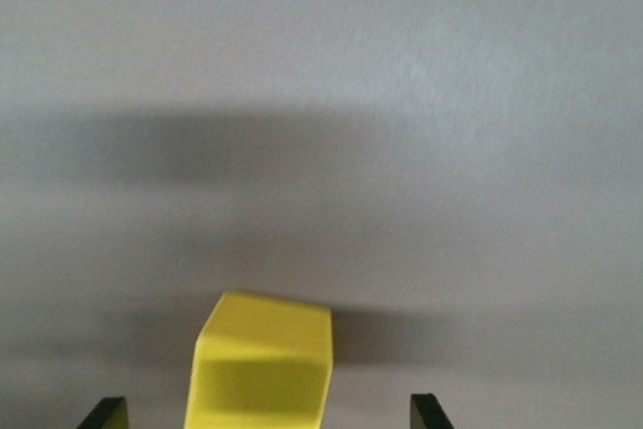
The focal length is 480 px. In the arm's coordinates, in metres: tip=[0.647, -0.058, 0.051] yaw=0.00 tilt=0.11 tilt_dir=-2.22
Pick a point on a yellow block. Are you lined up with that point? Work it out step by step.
Yellow block: at (262, 371)
Going straight down, the gripper lands at: (274, 384)
Gap right in the picture ≈ -0.004 m
Gap up in the picture ≈ 0.005 m
Picture right, in the arm's axes = (cos(yaw), sin(yaw)) = (cos(0.00), sin(0.00)) = (1.000, 0.000)
Picture up, in the arm's axes = (-sin(yaw), cos(yaw)) = (0.000, 1.000)
Move = gap right · picture right + gap up · picture up = -0.004 · (1.000, 0.000) + 0.005 · (0.000, 1.000) = (-0.004, 0.005) m
Goal = tip + move = (0.647, -0.058) + (-0.004, 0.005) = (0.643, -0.053) m
Distance to move = √((-0.004)² + 0.005²) = 0.006 m
Lined up (within 0.02 m)? 0.006 < 0.02, so yes
